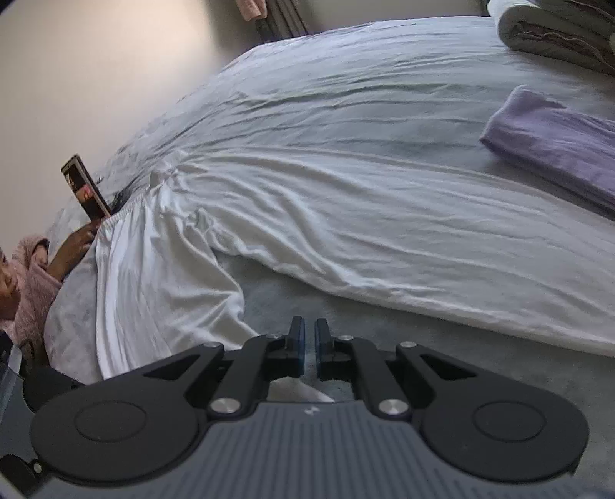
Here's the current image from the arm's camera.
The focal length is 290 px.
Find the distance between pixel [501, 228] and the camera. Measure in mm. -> approx. 167mm
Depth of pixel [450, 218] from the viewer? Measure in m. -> approx. 0.19m
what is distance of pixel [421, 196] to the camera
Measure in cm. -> approx. 21cm
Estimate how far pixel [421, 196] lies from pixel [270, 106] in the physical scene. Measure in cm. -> approx. 42cm
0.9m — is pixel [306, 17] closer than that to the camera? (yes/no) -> no
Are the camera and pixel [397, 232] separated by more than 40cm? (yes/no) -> no
